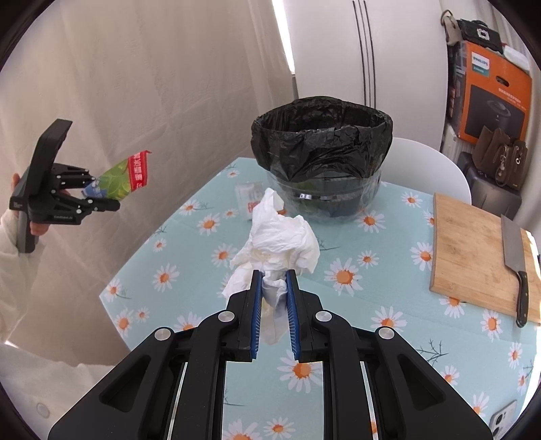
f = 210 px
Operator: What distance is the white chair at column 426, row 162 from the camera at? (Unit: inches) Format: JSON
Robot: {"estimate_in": 16.4}
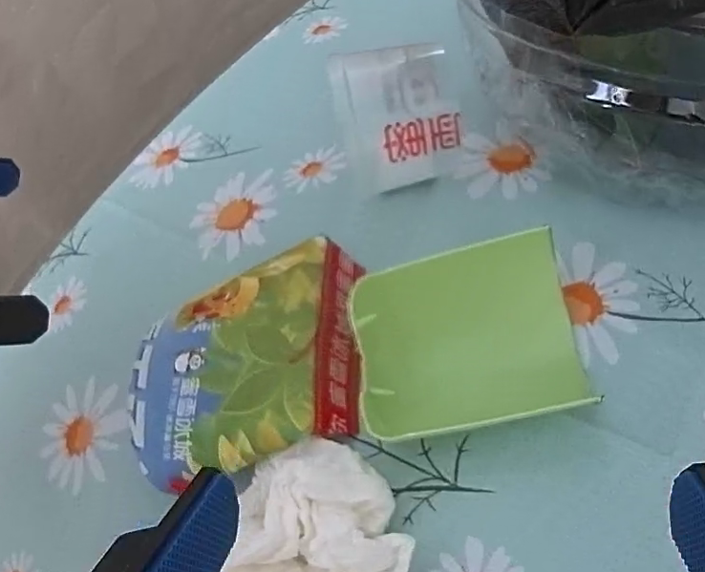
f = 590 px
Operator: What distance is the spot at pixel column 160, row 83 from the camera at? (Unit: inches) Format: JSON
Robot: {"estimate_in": 25.2}
